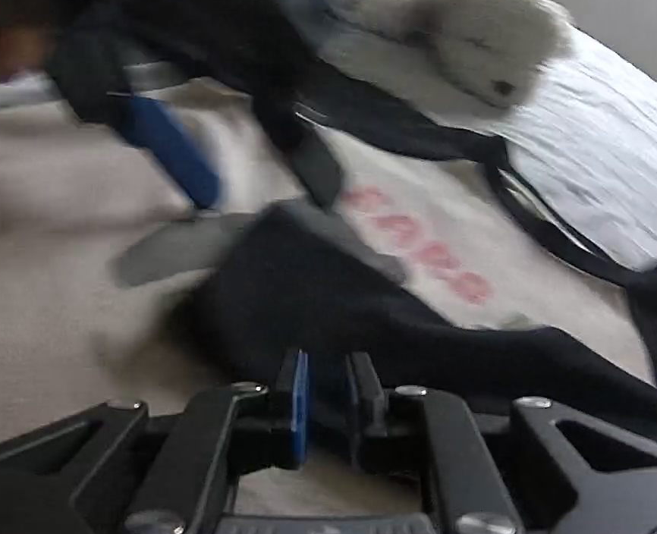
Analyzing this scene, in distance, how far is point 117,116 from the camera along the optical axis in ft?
0.652

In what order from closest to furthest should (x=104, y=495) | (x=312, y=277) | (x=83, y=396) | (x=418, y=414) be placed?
(x=104, y=495) → (x=418, y=414) → (x=83, y=396) → (x=312, y=277)

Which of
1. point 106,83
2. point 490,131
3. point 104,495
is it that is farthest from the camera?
point 490,131

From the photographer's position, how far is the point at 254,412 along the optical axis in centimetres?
9.9

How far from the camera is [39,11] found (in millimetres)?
124

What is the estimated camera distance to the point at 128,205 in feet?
0.739

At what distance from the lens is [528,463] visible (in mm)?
80

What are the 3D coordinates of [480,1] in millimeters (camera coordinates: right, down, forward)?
(144, -247, 473)

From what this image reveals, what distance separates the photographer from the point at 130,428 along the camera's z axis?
82mm

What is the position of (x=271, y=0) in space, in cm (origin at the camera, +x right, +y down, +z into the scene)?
(-1.4, -6.5, 12.6)

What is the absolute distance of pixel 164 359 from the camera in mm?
179

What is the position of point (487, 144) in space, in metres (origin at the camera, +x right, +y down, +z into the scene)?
(0.109, -0.083, 0.370)

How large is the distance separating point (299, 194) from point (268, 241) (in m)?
0.051

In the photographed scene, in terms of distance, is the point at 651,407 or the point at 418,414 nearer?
the point at 418,414

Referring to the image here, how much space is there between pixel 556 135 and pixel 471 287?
320 mm

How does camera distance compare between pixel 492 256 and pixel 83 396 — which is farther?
pixel 492 256

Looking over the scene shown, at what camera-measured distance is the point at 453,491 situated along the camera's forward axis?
0.067m

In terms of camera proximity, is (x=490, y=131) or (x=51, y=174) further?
(x=490, y=131)

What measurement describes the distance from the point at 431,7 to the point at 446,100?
0.115 m

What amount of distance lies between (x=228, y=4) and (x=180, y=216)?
0.119 metres

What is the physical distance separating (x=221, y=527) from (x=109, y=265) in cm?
15.7

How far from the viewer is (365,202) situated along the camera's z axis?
0.289 meters

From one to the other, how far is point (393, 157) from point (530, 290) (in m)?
0.116
